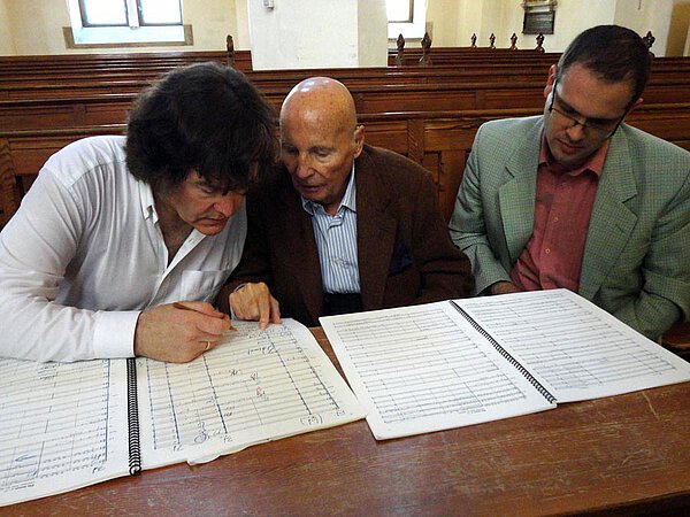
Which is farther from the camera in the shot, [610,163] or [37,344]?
[610,163]

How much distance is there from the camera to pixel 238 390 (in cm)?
101

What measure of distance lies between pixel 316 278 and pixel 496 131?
33.0 inches

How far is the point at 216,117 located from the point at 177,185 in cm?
19

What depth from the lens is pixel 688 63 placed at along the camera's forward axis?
6.30 metres

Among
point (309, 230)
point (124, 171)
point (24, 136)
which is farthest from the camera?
point (24, 136)

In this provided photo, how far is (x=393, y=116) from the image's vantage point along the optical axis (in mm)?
2355

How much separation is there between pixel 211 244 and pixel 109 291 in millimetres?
292

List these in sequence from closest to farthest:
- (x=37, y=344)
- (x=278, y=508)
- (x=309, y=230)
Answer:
(x=278, y=508) → (x=37, y=344) → (x=309, y=230)

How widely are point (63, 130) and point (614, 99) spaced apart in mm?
1902

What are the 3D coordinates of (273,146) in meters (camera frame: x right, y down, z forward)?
(-0.17, -0.26, 1.28)

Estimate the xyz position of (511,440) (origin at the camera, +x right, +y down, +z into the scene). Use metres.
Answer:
(0.27, 0.29, 0.88)

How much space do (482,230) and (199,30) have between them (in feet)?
36.4

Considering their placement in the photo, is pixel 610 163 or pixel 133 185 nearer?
pixel 133 185

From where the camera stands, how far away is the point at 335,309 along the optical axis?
1.81 m

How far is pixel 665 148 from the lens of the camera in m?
1.73

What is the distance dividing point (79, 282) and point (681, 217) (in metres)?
1.75

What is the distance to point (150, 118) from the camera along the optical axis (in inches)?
47.0

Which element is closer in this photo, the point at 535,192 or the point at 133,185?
the point at 133,185

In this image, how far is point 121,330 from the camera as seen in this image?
112 cm

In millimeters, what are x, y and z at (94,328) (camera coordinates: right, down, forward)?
(-514, 143, 1130)

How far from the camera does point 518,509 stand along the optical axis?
2.44 ft

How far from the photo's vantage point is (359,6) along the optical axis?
5121 mm
